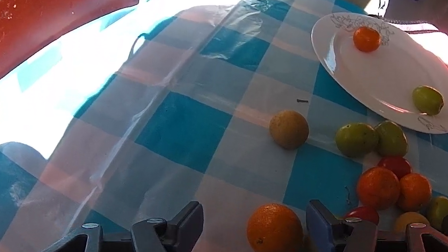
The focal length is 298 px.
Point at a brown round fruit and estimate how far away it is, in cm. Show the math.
Pixel: (289, 129)
Endpoints: (277, 113), (301, 145)
Size in the image = √((301 - 277)² + (145 - 113)²) = 40 px
True size ≈ 2.9 cm
Distance = focal length × true size / size in the image = 298 × 2.9 / 40 = 21.6 cm
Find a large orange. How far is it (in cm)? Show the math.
Pixel: (275, 231)
Endpoints: (249, 244), (299, 219)
Size in the image = √((299 - 249)² + (244 - 219)²) = 56 px
True size ≈ 3.2 cm
Distance = focal length × true size / size in the image = 298 × 3.2 / 56 = 17.0 cm
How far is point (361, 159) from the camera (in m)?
0.231
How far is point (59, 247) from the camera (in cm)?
7.4
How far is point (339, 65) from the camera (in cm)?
29.0
